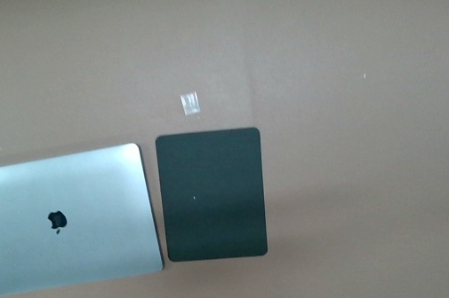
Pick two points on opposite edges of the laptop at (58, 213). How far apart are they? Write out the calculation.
Physical span ≈ 21.1 cm
Edges: (48, 158), (71, 284)
Apparent span = √((71 - 48)² + (284 - 158)²) = 128 px
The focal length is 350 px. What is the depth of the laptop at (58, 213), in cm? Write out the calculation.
Depth = focal length × physical span / apparent span = 350 × 21.1 / 128 = 57.7 cm
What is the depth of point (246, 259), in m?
0.564
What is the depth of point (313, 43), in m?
0.508
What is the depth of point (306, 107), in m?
0.523
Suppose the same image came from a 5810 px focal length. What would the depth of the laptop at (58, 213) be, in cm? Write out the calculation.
Depth = focal length × physical span / apparent span = 5810 × 21.1 / 128 = 957.7 cm
